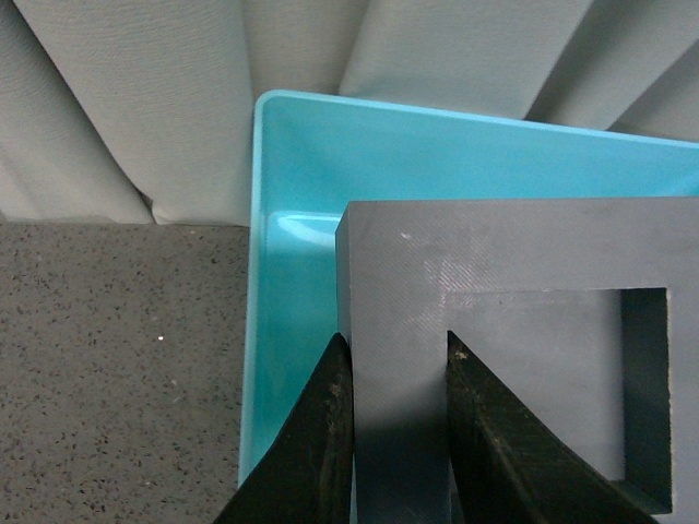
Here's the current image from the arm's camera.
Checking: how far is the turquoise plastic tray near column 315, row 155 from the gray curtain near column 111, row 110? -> approximately 4 inches
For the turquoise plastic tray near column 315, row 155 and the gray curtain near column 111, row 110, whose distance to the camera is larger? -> the turquoise plastic tray
